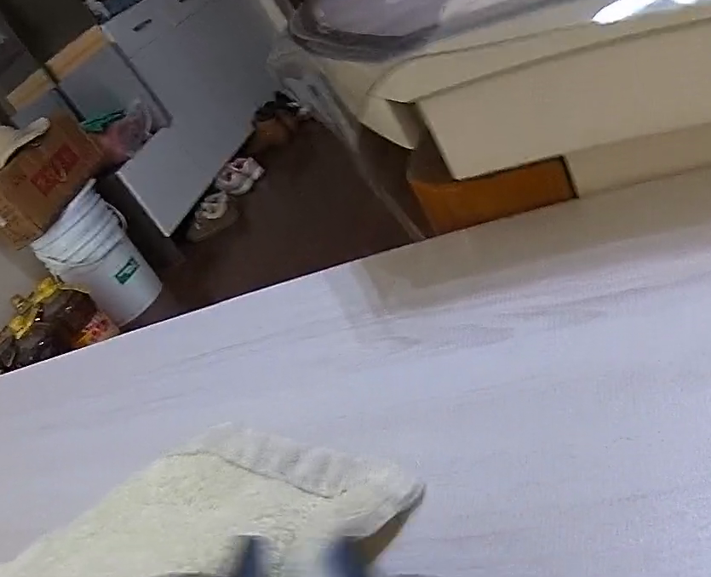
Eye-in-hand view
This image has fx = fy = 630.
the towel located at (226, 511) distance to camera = 18 cm.
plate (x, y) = Not visible.
